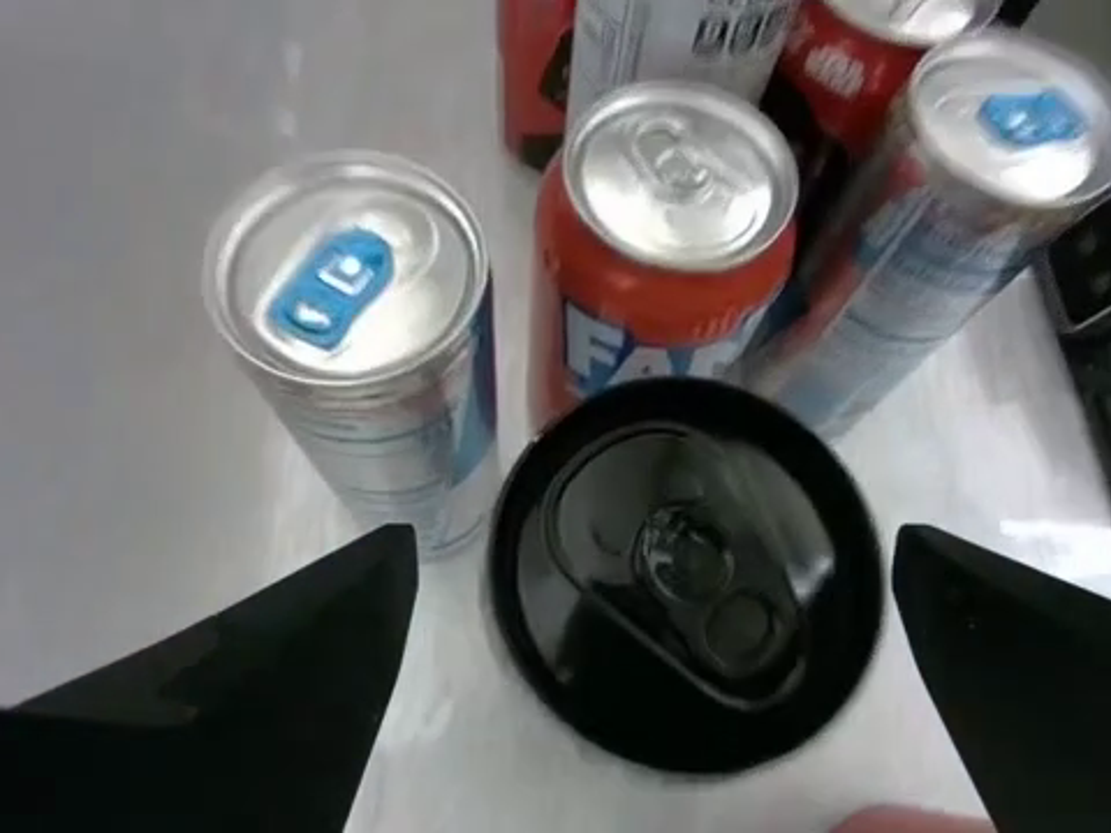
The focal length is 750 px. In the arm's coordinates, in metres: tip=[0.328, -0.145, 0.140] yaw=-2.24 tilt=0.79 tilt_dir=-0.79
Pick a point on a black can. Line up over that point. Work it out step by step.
Black can: at (679, 568)
Going straight down, the gripper lands at: (649, 554)
Gap right in the picture: about 0.003 m
Gap up in the picture: about -0.003 m
Picture right, in the arm's axes = (cos(yaw), sin(yaw)) = (cos(-2.24), sin(-2.24)) = (-0.620, -0.784)
Picture up, in the arm's axes = (-sin(yaw), cos(yaw)) = (0.784, -0.620)
Move = gap right * picture right + gap up * picture up = 0.003 * (-0.620, -0.784) + (-0.003) * (0.784, -0.620) = (-0.004, 0.000) m
Target = tip + move = (0.328, -0.145) + (-0.004, 0.000) = (0.324, -0.145) m
Length of the move = sqrt((-0.004)^2 + 0.000^2) = 0.004 m
Lined up before moving (within 0.02 m)? 0.004 < 0.02, so yes
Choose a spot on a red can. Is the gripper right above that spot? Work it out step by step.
Red can: at (670, 220)
Going straight down, the gripper lands at: (649, 554)
Gap right in the picture: about 0.012 m
Gap up in the picture: about 0.083 m
Picture right, in the arm's axes = (cos(yaw), sin(yaw)) = (cos(-2.24), sin(-2.24)) = (-0.620, -0.784)
Picture up, in the arm's axes = (-sin(yaw), cos(yaw)) = (0.784, -0.620)
Move = gap right * picture right + gap up * picture up = 0.012 * (-0.620, -0.784) + 0.083 * (0.784, -0.620) = (0.058, -0.061) m
Target = tip + move = (0.328, -0.145) + (0.058, -0.061) = (0.386, -0.206) m
Length of the move = sqrt(0.058^2 + (-0.061)^2) = 0.084 m
Lined up (within 0.02 m)? 0.084 >= 0.02, so no
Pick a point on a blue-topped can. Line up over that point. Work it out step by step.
Blue-topped can: at (348, 348)
Going straight down, the gripper lands at: (649, 554)
Gap right in the picture: about -0.051 m
Gap up in the picture: about 0.042 m
Picture right, in the arm's axes = (cos(yaw), sin(yaw)) = (cos(-2.24), sin(-2.24)) = (-0.620, -0.784)
Picture up, in the arm's axes = (-sin(yaw), cos(yaw)) = (0.784, -0.620)
Move = gap right * picture right + gap up * picture up = -0.051 * (-0.620, -0.784) + 0.042 * (0.784, -0.620) = (0.065, 0.014) m
Target = tip + move = (0.328, -0.145) + (0.065, 0.014) = (0.393, -0.131) m
Length of the move = sqrt(0.065^2 + 0.014^2) = 0.066 m
Lined up before moving (within 0.02 m)? 0.066 >= 0.02, so no
